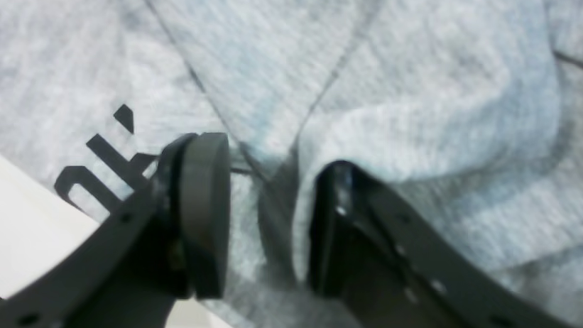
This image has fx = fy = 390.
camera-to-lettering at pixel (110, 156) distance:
4.8 inches
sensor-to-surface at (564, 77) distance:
4.3 inches
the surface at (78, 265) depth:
2.6 inches
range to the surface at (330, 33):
4.5 inches
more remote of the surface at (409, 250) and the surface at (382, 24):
the surface at (382, 24)
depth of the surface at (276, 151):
4.3 inches
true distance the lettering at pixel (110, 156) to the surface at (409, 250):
3.8 inches
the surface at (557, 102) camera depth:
4.2 inches
